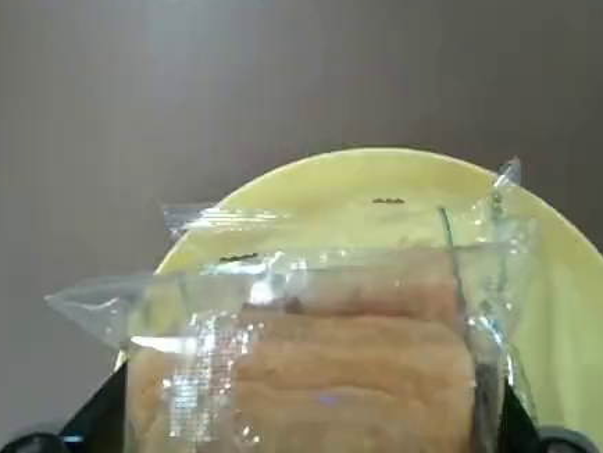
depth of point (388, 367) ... 0.114 metres.
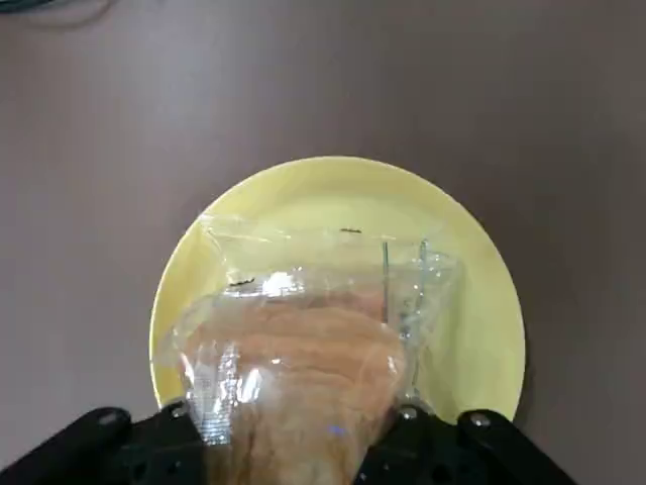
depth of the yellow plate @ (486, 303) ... 0.197 metres.
